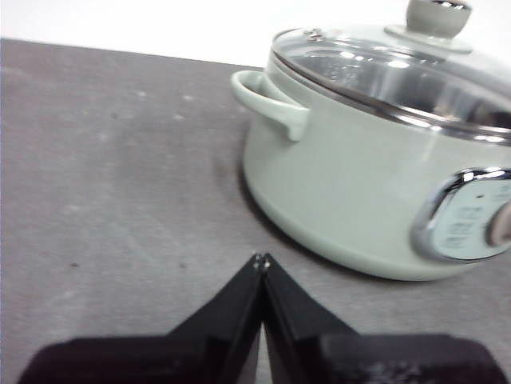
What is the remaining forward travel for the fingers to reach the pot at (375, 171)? 10.4 cm
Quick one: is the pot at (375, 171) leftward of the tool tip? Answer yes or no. no
